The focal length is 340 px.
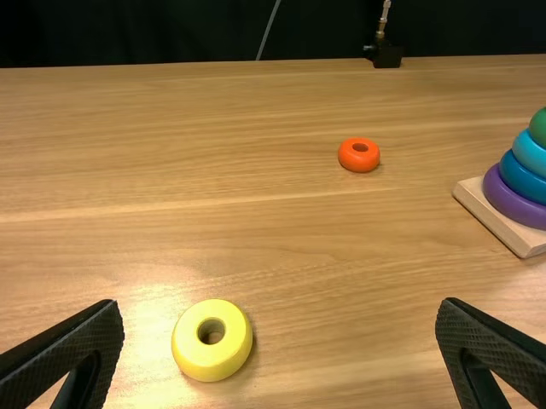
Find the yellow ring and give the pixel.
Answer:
(212,340)

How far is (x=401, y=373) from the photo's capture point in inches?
7.87

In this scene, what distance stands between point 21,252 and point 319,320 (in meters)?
0.24

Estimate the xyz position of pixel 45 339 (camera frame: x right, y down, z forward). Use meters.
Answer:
(-0.046, 0.027, 0.065)

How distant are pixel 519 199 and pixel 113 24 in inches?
27.53

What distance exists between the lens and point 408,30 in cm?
70.0

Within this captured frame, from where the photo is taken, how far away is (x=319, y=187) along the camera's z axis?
12.86 inches

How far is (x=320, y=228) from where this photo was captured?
28.7cm

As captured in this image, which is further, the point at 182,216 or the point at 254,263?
the point at 182,216

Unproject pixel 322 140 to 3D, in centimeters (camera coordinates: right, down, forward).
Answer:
(5.5, -7.3, 39.0)

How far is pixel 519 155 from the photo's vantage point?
0.26 meters

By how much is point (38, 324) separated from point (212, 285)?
0.377 ft

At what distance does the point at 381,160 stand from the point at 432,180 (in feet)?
0.18

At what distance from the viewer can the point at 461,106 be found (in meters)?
0.47

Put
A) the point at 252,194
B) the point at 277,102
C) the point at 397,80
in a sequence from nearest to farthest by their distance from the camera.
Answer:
1. the point at 252,194
2. the point at 277,102
3. the point at 397,80

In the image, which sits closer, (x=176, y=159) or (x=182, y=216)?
(x=182, y=216)

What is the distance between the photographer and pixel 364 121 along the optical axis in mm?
427

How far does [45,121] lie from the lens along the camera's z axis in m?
0.41
